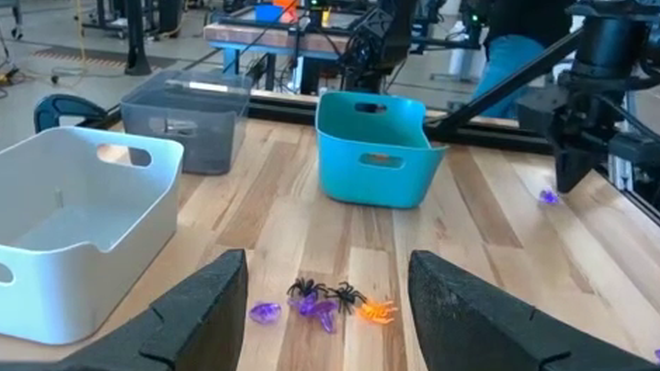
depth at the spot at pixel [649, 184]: 759 mm.
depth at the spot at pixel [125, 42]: 4919 mm.
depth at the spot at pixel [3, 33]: 4567 mm.
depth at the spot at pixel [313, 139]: 703 mm.
